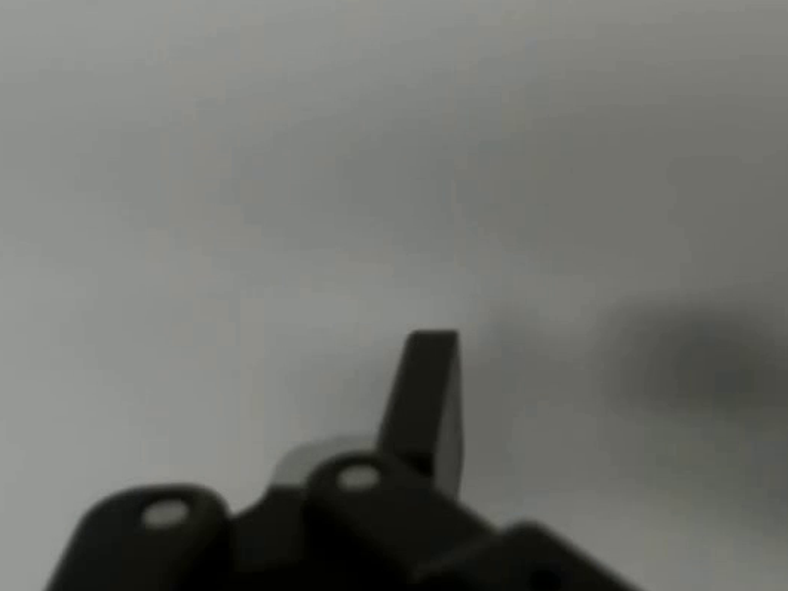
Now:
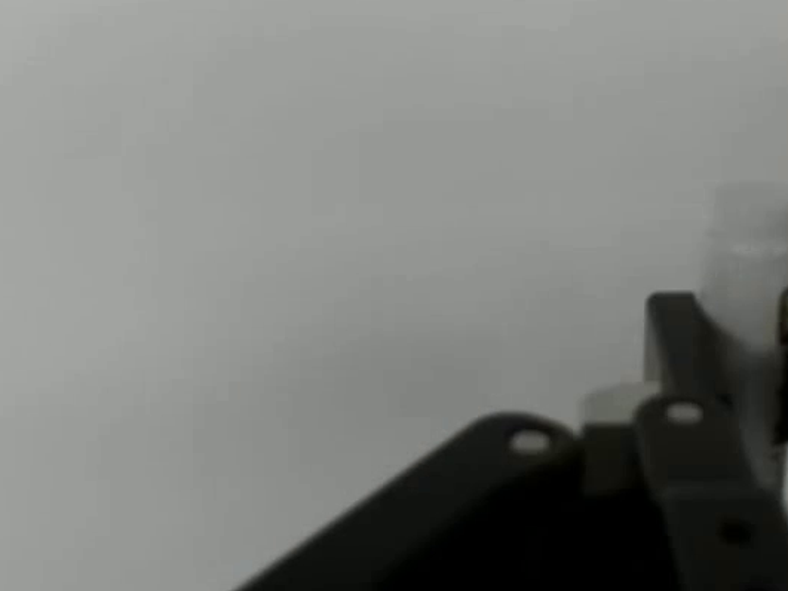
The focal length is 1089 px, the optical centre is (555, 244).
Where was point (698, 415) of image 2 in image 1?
on the gripper
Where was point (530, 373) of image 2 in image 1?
hidden
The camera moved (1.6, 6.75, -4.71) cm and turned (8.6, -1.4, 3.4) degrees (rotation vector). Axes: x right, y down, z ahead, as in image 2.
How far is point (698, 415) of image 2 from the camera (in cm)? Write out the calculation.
Same point in image 1: it moves with the camera, so can't triangulate
Depth by eye ≈ 12.7 cm
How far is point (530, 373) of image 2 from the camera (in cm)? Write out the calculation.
Same point in image 1: hidden, so can't triangulate
Depth by eye ≈ 25.9 cm
